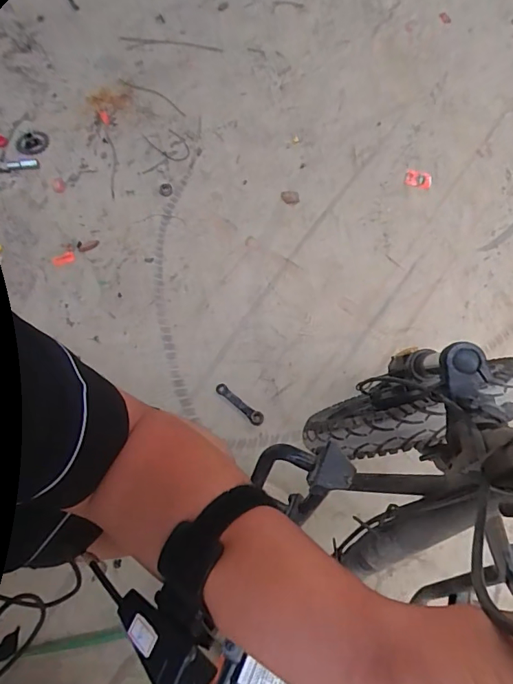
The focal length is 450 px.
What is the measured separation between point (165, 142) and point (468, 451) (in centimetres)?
105.7

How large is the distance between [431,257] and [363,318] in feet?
0.812

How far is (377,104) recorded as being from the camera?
1.288 m

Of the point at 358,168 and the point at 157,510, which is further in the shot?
the point at 358,168

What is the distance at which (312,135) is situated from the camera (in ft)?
3.916

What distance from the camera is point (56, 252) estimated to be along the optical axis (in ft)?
3.452

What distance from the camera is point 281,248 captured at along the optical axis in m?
1.084

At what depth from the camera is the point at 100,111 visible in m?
1.172

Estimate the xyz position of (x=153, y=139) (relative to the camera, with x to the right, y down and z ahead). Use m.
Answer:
(-0.262, -0.517, 1.151)

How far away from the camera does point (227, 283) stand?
104.9 cm

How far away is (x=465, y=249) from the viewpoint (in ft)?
3.699

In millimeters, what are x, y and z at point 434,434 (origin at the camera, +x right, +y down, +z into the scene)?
(237, 123, 600)

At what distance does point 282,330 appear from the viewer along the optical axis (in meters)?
1.027

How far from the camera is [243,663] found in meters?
0.571

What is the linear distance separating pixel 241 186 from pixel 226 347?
42.6 cm

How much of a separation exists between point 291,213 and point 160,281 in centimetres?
36.5

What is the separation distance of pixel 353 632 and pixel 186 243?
0.964 metres

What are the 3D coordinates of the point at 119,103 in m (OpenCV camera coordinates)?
(-0.356, -0.619, 1.171)

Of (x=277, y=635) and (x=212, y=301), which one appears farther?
(x=212, y=301)

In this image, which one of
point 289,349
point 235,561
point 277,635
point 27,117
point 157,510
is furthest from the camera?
point 27,117

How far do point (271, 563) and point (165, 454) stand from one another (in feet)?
0.341

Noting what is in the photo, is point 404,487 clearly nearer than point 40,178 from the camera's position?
Yes

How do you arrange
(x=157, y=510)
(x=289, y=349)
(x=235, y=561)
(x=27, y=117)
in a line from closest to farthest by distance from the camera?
(x=235, y=561), (x=157, y=510), (x=289, y=349), (x=27, y=117)
